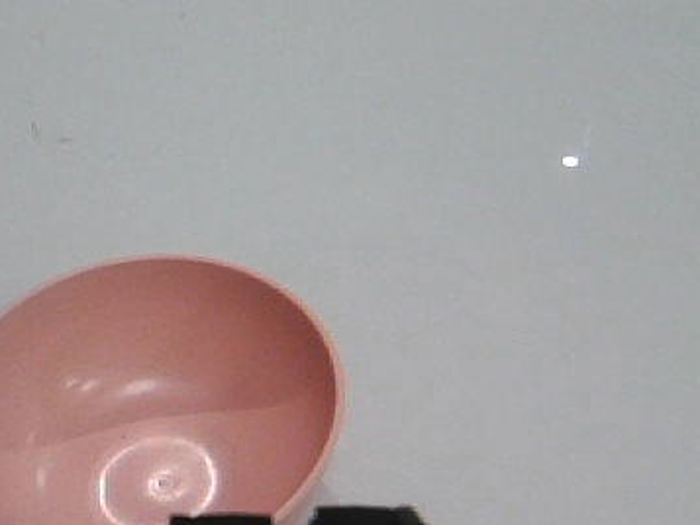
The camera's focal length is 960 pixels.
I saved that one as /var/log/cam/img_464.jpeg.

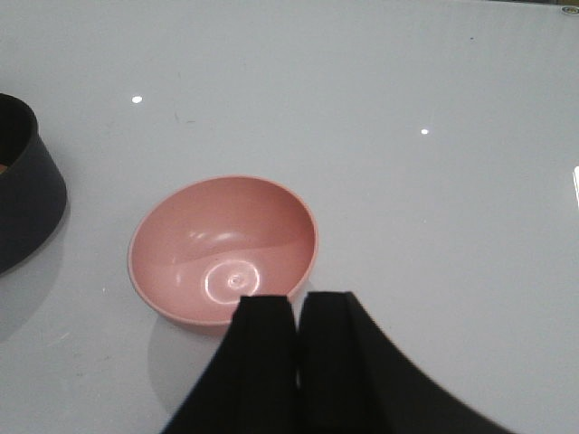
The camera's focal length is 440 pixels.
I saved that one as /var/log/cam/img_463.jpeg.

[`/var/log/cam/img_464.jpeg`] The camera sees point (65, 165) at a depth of 49.9 cm.
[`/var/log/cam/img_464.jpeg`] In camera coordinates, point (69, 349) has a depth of 35.3 cm.
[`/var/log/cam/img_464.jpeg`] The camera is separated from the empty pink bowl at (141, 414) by 36.0 cm.
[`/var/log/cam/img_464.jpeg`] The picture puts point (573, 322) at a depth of 42.2 cm.
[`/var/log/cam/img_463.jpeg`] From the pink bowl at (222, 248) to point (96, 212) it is 14.2 cm.
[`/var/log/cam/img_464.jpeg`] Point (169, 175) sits 49.4 cm from the camera.
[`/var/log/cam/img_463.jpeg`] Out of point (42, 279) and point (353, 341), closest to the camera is point (353, 341).
